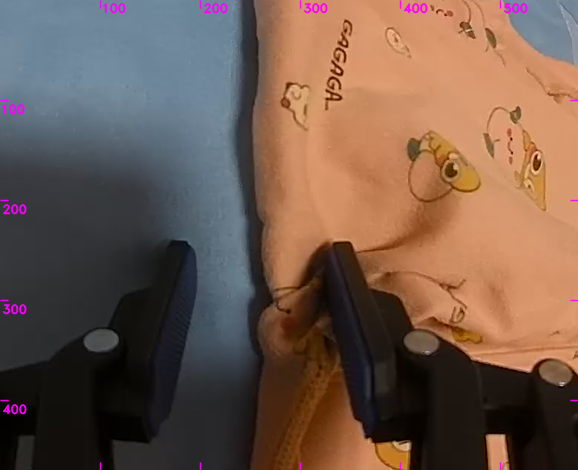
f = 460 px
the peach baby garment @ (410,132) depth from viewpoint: 132 mm.
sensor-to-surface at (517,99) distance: 179 mm.
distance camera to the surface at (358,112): 129 mm.
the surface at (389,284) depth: 122 mm.
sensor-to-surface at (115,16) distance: 118 mm.
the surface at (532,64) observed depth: 212 mm.
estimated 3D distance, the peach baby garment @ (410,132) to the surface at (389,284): 46 mm.
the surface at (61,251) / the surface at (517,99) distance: 186 mm.
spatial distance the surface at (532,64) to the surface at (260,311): 200 mm.
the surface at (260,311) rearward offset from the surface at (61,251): 21 mm.
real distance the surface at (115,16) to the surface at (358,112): 79 mm.
